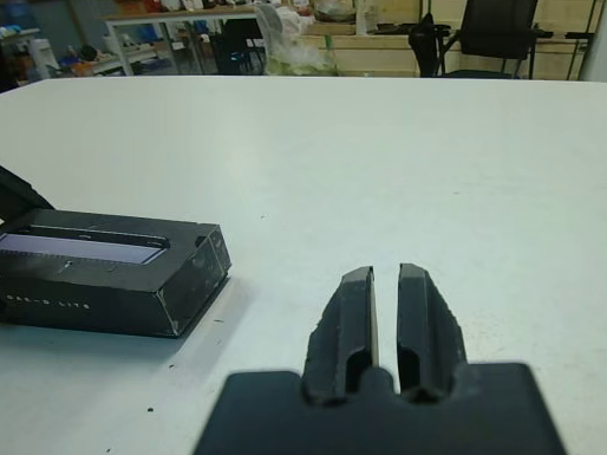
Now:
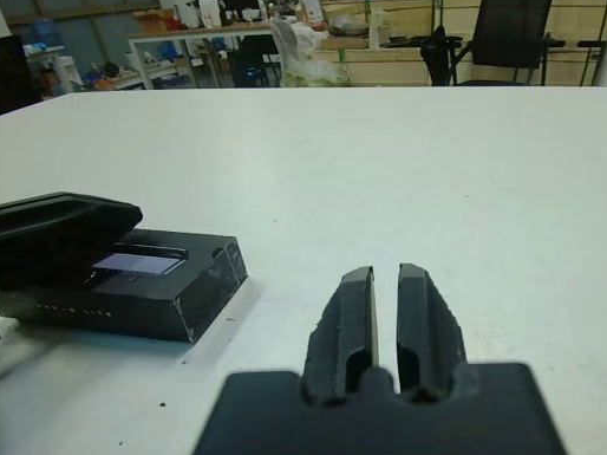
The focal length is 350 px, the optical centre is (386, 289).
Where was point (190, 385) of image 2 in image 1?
[178, 388]
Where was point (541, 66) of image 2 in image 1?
[529, 57]
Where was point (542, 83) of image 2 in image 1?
[530, 74]
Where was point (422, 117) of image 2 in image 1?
[411, 109]
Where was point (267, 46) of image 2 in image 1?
[251, 30]
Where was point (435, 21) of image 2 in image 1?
[423, 9]
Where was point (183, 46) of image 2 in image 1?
[164, 29]
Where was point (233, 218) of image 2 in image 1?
[219, 212]
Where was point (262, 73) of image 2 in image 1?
[246, 58]
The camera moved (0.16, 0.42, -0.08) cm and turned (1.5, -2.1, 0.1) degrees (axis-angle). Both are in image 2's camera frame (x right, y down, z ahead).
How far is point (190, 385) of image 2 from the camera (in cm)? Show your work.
Same point in image 1: (178, 388)
Lens distortion: small
With the camera's turn undone = (178, 388) rotated by (-1.5, 2.1, -0.1) degrees = (194, 396)
Shift in y = 396 − 385 = 11 px
Pixels from centre = 396 − 289 = 107 px
Depth = (focal length × move down − pixels from centre × move ahead) ÷ shift = (350 × 0.42 − 107 × (-0.08)) ÷ 11 = (147 − (-8.56)) ÷ 11 = 155.56 ÷ 11 = 14.1 cm
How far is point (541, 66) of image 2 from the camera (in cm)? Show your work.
Same point in image 1: (529, 57)
Lens distortion: small
With the camera's turn undone = (529, 57) rotated by (-1.5, 2.1, -0.1) degrees = (541, 66)
Shift in x = 541 − 541 = 0 px, too small to triangulate
Depth by eye ≈ 211.6 cm
